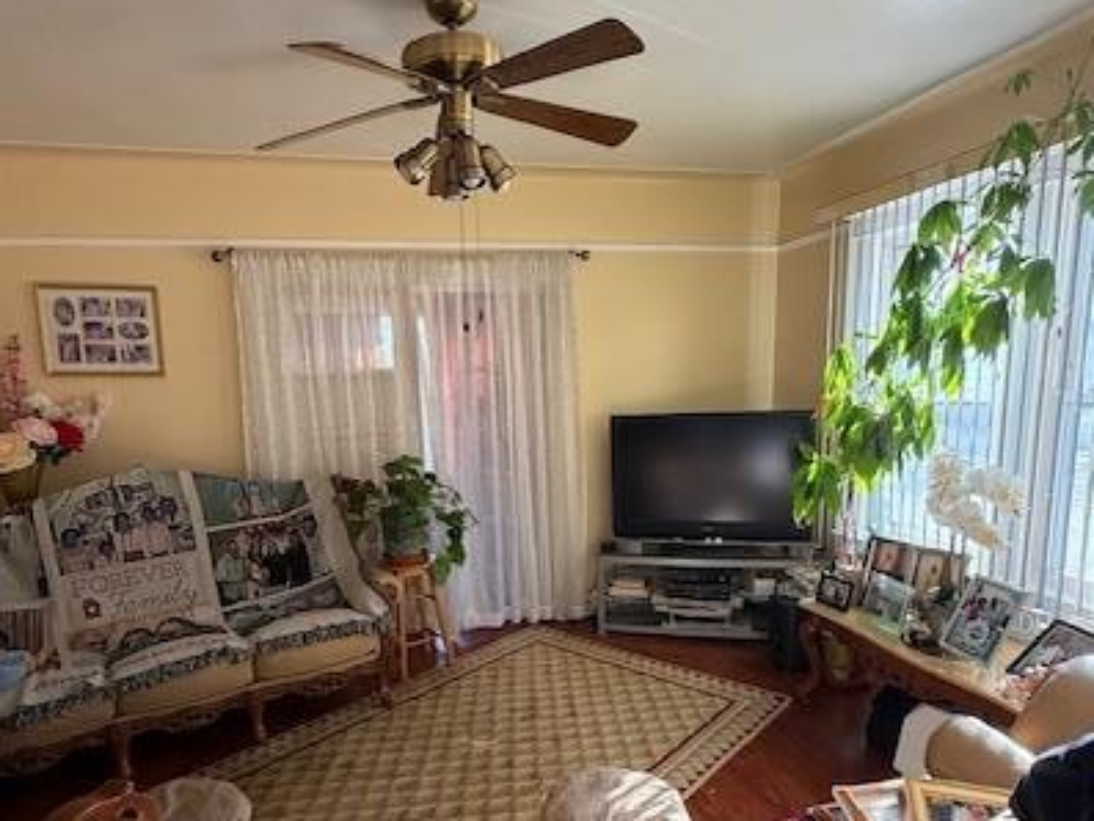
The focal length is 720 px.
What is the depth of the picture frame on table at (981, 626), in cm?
240.0
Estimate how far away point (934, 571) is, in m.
2.635
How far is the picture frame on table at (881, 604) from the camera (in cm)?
279.0
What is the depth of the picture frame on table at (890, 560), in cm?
283.6
